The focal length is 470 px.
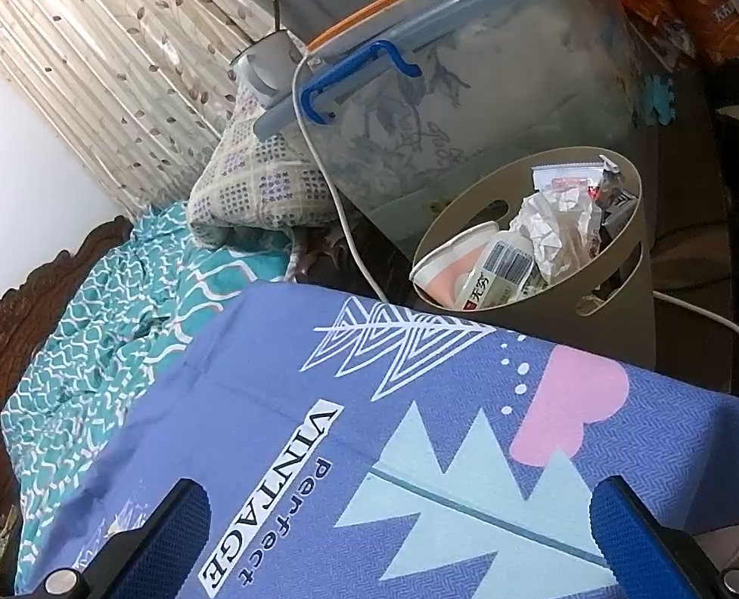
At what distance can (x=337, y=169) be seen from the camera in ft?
2.057

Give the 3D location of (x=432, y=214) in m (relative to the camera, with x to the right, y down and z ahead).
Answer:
(0.082, -0.115, 0.613)

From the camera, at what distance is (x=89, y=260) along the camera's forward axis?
2139 mm

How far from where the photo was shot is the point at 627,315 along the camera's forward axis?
325mm

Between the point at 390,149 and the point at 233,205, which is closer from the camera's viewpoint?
the point at 390,149

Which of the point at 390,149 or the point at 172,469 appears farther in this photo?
the point at 390,149

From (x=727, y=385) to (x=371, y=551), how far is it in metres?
0.366

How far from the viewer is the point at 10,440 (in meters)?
1.574

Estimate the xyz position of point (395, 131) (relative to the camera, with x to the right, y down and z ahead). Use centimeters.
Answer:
(2.8, -19.9, 52.5)

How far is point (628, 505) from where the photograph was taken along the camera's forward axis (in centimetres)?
8.5

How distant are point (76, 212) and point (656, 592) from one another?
8.942 ft

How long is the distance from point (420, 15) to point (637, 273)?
0.302 meters

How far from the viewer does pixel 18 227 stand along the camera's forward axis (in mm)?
1925

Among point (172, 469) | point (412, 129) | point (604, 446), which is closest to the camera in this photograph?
point (604, 446)

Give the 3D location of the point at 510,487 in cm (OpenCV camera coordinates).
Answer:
(6.4, 8.5, 19.3)

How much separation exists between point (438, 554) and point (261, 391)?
0.917ft

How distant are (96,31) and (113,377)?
54.16 inches

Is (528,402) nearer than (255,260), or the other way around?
(528,402)

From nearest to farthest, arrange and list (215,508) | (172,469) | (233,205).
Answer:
(215,508)
(172,469)
(233,205)

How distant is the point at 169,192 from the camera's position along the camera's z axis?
209.4 cm

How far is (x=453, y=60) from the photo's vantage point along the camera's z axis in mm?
416

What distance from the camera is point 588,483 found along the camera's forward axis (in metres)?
0.169

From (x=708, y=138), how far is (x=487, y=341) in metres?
0.636
